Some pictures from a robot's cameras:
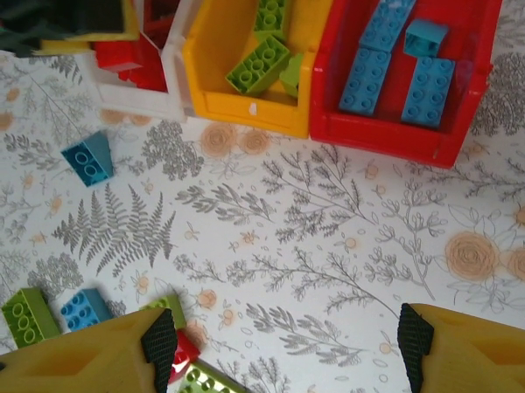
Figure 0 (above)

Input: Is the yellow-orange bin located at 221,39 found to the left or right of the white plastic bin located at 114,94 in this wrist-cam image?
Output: Right.
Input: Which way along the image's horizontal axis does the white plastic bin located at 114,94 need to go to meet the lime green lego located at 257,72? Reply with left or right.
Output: Right.
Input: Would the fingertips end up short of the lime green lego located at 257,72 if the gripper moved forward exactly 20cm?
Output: Yes.
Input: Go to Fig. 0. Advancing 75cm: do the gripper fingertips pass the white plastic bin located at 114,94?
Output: Yes.
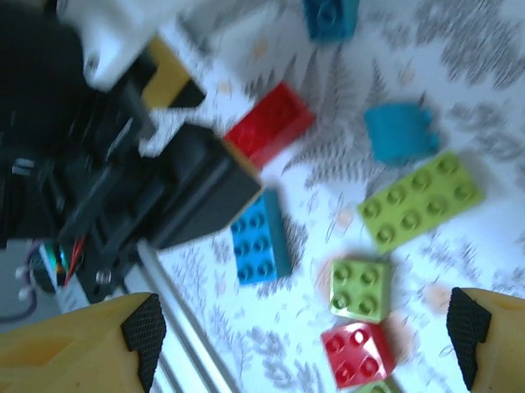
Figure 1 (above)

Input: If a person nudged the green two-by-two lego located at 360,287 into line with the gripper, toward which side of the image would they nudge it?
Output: Left.
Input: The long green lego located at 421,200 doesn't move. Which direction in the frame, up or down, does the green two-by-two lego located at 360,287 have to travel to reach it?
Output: Up.
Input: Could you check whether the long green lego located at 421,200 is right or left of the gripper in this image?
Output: Right.
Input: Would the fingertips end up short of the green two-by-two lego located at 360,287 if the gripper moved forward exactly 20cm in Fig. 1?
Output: No.
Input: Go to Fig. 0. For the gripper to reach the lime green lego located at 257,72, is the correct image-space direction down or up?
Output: Up.
